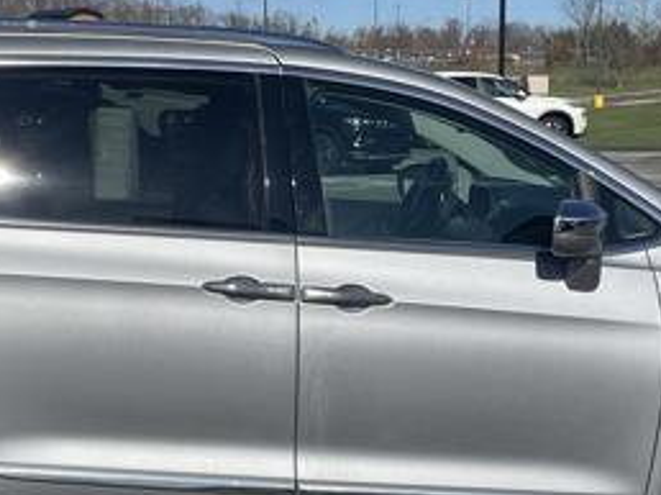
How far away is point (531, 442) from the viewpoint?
494 centimetres

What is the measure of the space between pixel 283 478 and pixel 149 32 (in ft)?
4.97

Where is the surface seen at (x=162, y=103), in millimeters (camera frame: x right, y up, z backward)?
(-513, 437, -4949)

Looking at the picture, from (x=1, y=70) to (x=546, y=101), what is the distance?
33.0 m

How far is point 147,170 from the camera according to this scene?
16.1ft

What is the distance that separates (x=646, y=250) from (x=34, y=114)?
1.93m

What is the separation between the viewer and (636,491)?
4.99m

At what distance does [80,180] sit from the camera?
4.86m

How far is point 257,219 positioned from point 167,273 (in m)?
0.32

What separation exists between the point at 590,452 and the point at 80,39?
2019mm

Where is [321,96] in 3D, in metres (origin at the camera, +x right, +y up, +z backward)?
(-0.03, 0.47, -5.05)

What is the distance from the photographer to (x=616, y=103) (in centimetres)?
5821

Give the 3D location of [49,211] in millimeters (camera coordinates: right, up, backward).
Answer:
(-841, 108, -4828)

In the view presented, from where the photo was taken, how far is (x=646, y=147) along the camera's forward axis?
3657 centimetres

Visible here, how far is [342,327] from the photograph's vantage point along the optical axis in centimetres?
482

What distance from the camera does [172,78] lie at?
4.98 meters

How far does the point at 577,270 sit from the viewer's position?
4.96m

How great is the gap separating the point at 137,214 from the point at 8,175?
0.40 metres
